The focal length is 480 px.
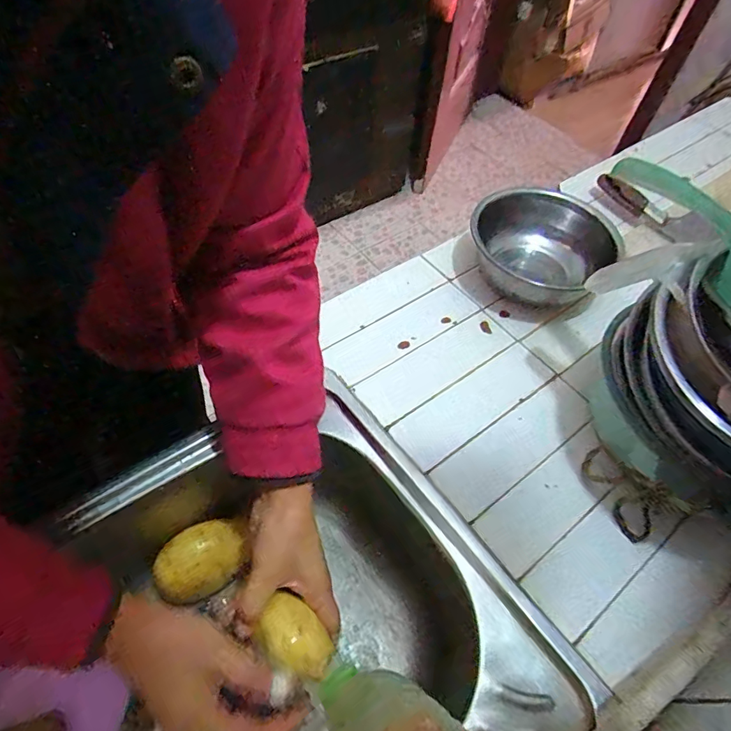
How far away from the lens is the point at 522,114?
220.6cm

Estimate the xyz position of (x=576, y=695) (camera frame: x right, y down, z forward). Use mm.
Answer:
(160, 249, 360)

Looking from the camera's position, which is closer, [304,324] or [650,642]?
[304,324]

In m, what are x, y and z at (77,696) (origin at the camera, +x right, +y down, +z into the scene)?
(-0.269, 0.309, 0.450)

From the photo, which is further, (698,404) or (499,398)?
(499,398)

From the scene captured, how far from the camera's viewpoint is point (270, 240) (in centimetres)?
36.6

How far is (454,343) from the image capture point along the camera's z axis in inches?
22.40

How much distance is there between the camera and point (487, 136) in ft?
7.335

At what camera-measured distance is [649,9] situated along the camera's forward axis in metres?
2.093

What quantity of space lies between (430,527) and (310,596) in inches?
4.69

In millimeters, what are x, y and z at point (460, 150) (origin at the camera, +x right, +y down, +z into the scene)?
(413, -935, 2080)

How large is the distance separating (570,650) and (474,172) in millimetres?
1951

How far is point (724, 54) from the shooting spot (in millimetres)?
1261

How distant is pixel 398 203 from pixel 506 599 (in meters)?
1.705

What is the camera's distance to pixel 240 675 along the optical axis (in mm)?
332

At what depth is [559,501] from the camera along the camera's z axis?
476 millimetres

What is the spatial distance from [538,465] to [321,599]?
25.3 centimetres

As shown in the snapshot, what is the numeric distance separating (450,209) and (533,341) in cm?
143.2

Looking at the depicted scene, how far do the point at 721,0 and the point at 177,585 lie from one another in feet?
6.455

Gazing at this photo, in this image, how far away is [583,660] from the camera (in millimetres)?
375

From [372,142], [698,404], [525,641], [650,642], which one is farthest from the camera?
[372,142]

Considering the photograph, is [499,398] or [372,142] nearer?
[499,398]

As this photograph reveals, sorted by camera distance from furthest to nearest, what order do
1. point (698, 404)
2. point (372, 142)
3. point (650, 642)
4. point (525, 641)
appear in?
1. point (372, 142)
2. point (650, 642)
3. point (525, 641)
4. point (698, 404)
